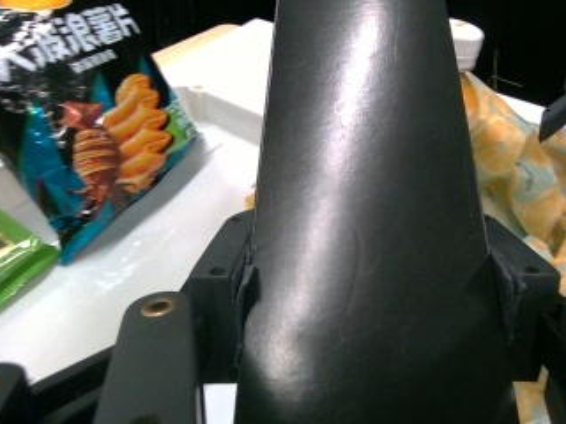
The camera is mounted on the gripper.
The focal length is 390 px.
Is it the case that pixel <441, 175> lies farther from the camera than pixel <239, 69>? Return a boolean.
False

Between pixel <322, 211> and pixel <441, 175>, how far is it?
29 millimeters

For pixel <565, 48> and pixel <368, 30>, whose distance to the camera is larger?
Pixel <565, 48>

Looking at this photo, what's the depth of pixel <229, 209>?
326 millimeters

At what distance from the camera does pixel <322, 211> appear?
84 millimeters

How much distance separates the camera from pixel <271, 126>?
96 millimeters

Now find how far pixel <271, 126> is from pixel <368, 30>.
46 millimeters

